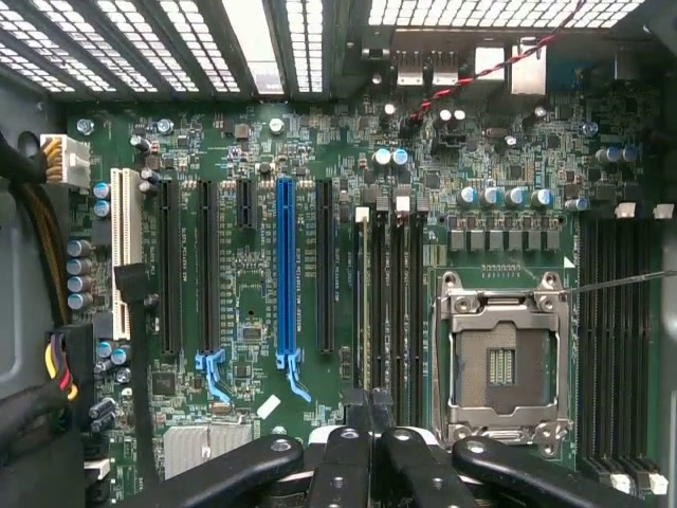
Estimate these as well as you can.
Query: Compute the depth of pixel [604, 447] in camera coordinates. [mm] Leave out the unit.
Result: 229
Query: What depth does the camera see pixel [570, 24] at? [mm] Leave out the unit.
Result: 187
Query: Quick one: depth of pixel [205, 331]? [mm] Leave out the unit.
Result: 216
Query: Depth of pixel [458, 195] from the viewer? [mm] Leave out the unit.
Result: 221
Query: For this image, determine the depth of pixel [116, 306]. [mm] Leave out the unit.
Result: 208
Query: Tell me how far into the scene pixel [56, 391] sits, measured from the camera. [mm] Leave out the unit.
Result: 170
Query: Judging from the image, how far is pixel [205, 331] from pixel [604, 447]? [mm] Leave out the unit.
Result: 227
